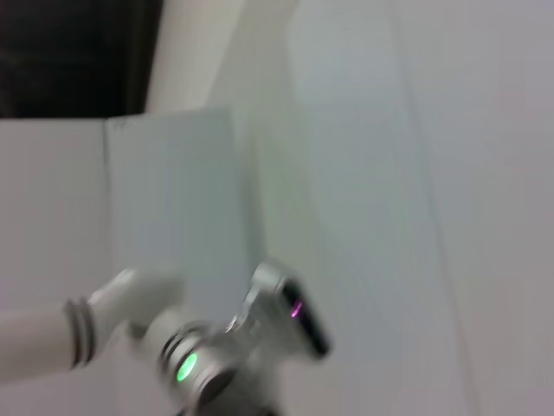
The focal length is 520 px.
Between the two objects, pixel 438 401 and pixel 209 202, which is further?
pixel 209 202

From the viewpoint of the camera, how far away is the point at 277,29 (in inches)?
47.36

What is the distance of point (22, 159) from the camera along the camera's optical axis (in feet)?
4.841

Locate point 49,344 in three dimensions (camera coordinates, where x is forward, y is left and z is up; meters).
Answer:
(0.451, 0.198, -0.115)

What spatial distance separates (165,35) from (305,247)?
2256mm

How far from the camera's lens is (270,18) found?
124.8 cm

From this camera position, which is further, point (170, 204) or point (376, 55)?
point (170, 204)

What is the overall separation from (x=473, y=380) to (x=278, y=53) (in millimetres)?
838

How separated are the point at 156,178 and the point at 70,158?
25.1cm

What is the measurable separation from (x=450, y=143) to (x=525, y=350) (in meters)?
0.252

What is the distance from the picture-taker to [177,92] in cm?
257.5

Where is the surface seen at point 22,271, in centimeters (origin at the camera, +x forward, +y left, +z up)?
(140.6, 69.3, -16.4)

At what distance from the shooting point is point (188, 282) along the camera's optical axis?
1.440 meters

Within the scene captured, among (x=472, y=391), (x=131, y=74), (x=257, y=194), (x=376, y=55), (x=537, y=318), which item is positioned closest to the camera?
(x=537, y=318)

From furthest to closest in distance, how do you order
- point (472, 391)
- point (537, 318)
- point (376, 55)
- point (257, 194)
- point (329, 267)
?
point (257, 194)
point (329, 267)
point (376, 55)
point (472, 391)
point (537, 318)

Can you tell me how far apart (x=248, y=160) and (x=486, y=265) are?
0.942m

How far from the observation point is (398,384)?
76.6cm

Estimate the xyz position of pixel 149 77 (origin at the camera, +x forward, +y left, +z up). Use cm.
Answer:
(384.5, 97.3, 96.5)

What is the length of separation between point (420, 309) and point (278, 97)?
667 mm

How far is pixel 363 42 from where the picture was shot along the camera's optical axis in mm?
830

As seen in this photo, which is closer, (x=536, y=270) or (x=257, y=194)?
(x=536, y=270)

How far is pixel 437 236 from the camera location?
26.71 inches

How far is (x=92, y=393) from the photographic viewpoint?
4.535ft
